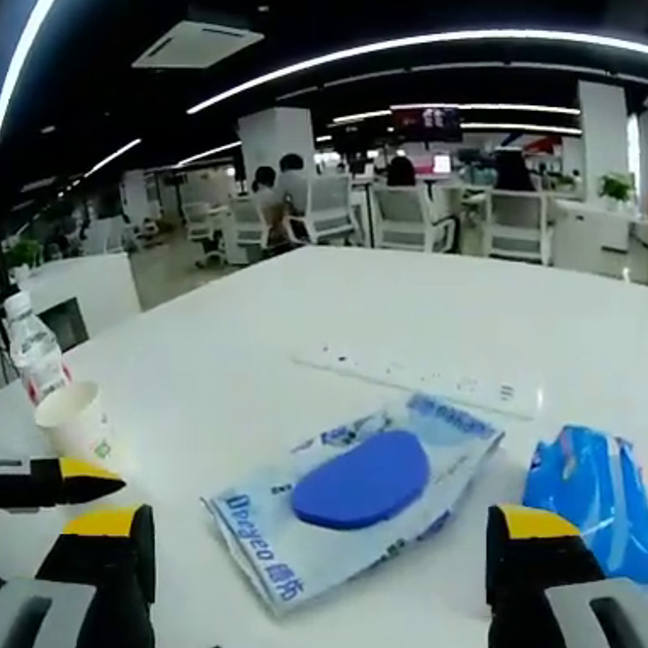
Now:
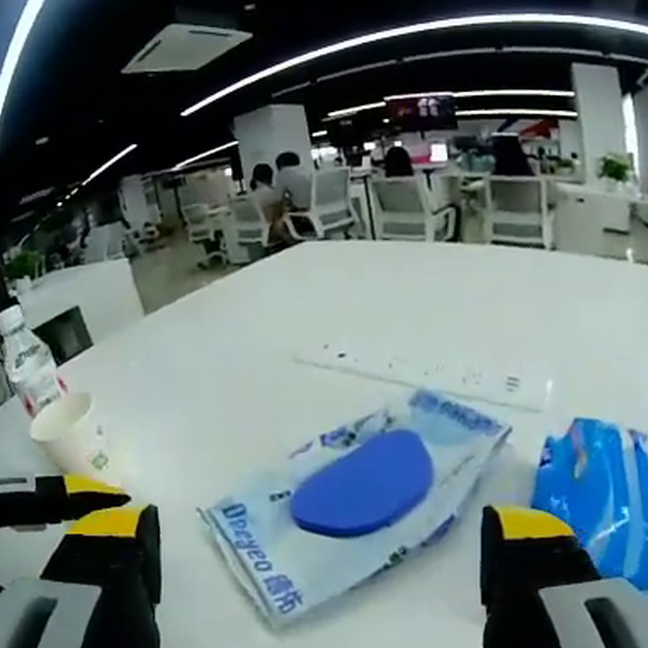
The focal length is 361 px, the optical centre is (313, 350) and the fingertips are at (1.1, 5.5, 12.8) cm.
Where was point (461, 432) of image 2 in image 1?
[457, 435]
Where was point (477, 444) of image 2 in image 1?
[472, 447]
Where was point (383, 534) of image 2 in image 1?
[381, 528]
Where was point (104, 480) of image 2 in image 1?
[103, 466]
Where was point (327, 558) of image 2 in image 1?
[327, 549]
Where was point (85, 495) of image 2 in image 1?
[81, 480]
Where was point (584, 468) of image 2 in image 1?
[572, 471]
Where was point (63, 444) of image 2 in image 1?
[68, 431]
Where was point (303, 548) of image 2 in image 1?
[304, 539]
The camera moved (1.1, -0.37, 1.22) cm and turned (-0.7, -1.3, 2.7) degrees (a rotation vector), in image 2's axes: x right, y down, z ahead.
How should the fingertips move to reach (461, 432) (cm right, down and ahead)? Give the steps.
Same point in image 1: (457, 435)
Lens distortion: too large to triangulate
Depth ≈ 25.1 cm
Right of the camera ≈ 11.1 cm
Down from the camera ≈ 6.2 cm
Offset = (right, down, depth) - fingertips = (11.1, 6.2, 25.1) - (1.1, 5.5, 12.8) = (10.0, 0.7, 12.3) cm
Between the fingers? no
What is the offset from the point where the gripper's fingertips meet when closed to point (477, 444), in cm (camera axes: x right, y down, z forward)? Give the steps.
Same point in image 1: (472, 447)
Lens distortion: too large to triangulate
Depth ≈ 23.5 cm
Right of the camera ≈ 11.8 cm
Down from the camera ≈ 6.8 cm
Offset = (right, down, depth) - fingertips = (11.8, 6.8, 23.5) - (1.1, 5.5, 12.8) = (10.7, 1.3, 10.7) cm
Between the fingers? no
